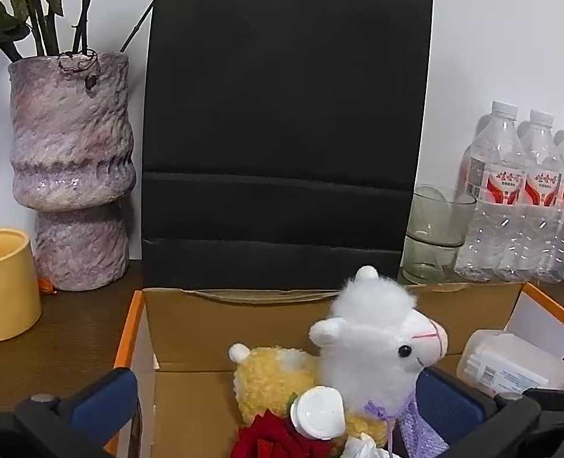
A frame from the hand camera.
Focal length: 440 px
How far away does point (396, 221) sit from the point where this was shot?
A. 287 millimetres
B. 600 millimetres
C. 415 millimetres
C
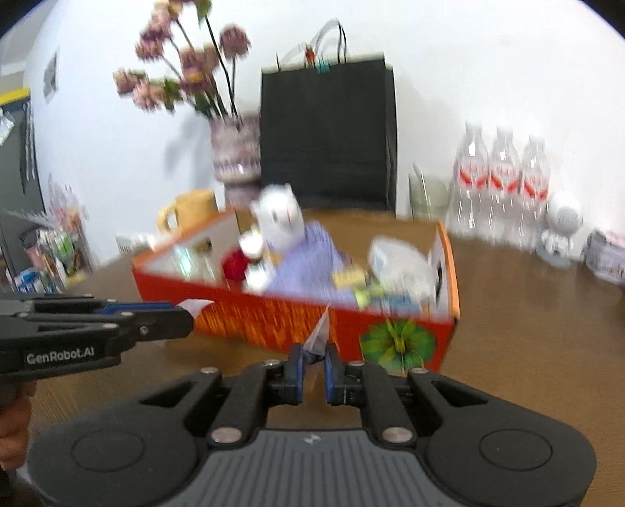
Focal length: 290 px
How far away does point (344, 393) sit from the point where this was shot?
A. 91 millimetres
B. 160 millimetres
A
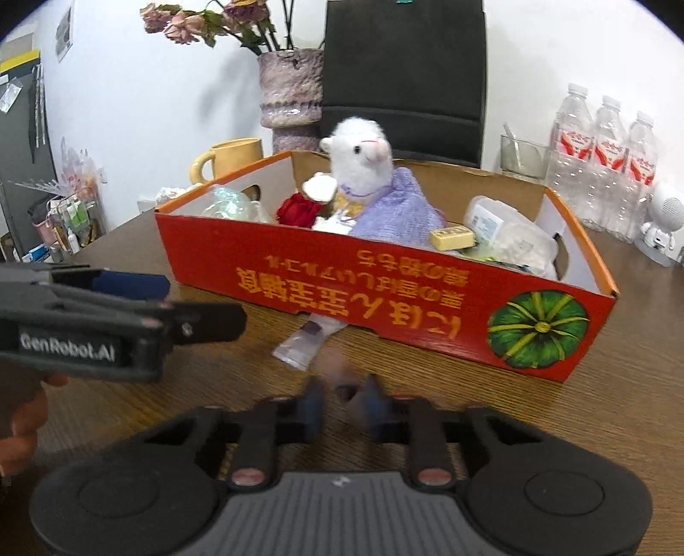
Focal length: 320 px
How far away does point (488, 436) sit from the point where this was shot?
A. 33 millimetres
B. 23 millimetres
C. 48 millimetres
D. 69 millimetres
D
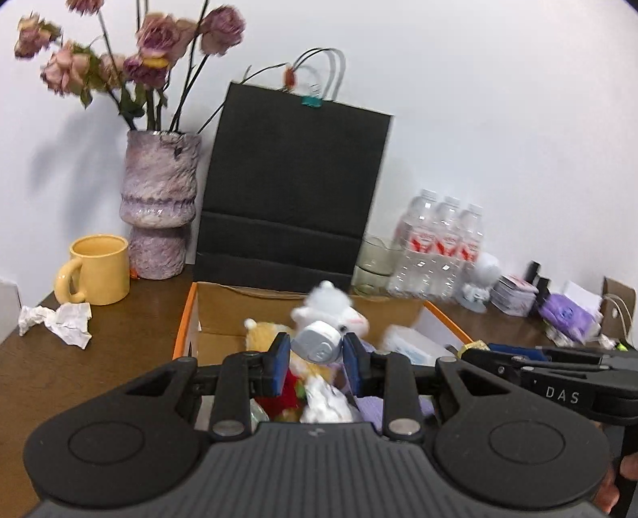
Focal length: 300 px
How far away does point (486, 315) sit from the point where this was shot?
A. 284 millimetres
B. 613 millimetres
B
